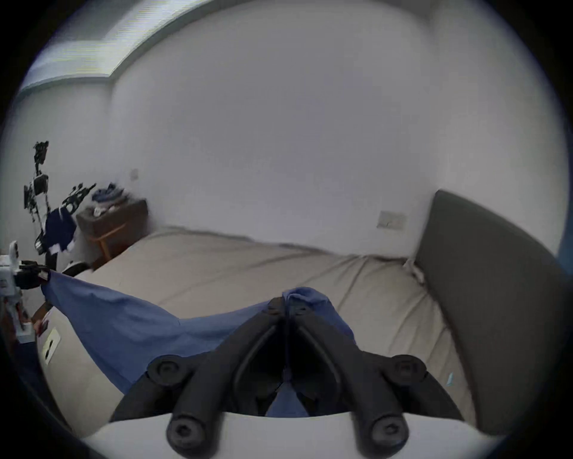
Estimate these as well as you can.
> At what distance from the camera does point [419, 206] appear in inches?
32.1 inches
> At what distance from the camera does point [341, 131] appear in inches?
30.5 inches
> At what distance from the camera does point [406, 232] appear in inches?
35.5 inches
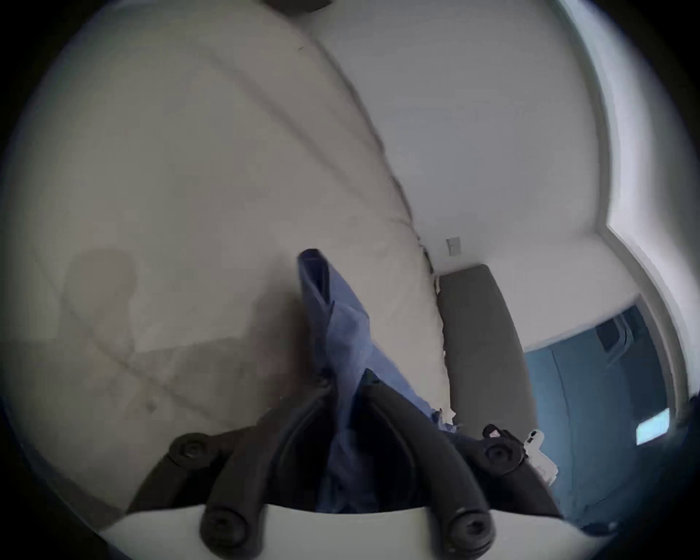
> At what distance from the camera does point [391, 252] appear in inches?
19.4 inches
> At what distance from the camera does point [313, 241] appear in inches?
7.9 inches
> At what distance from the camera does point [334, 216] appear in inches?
10.0 inches
